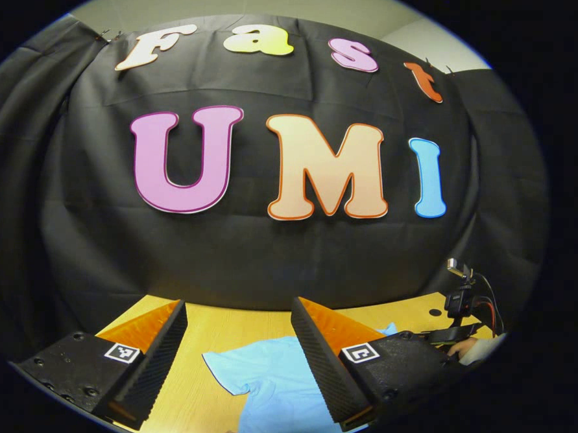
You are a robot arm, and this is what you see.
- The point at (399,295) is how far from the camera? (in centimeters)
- about 59.2 cm
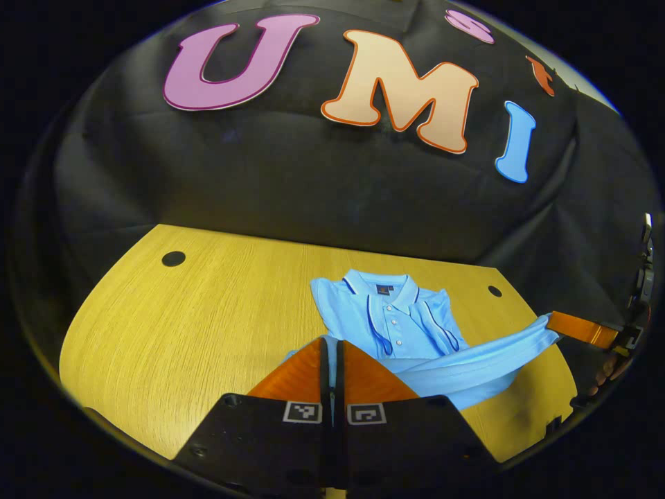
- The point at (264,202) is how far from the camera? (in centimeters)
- about 43.9 cm
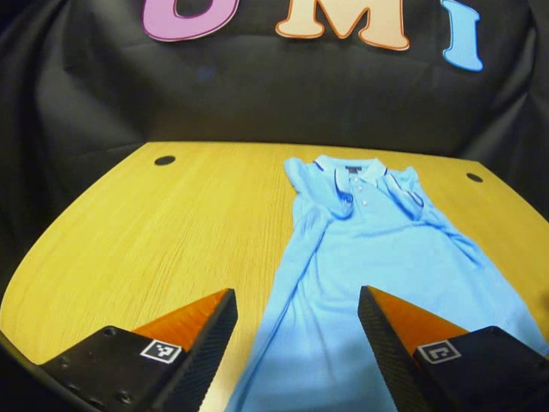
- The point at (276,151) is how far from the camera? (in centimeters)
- about 58.3 cm
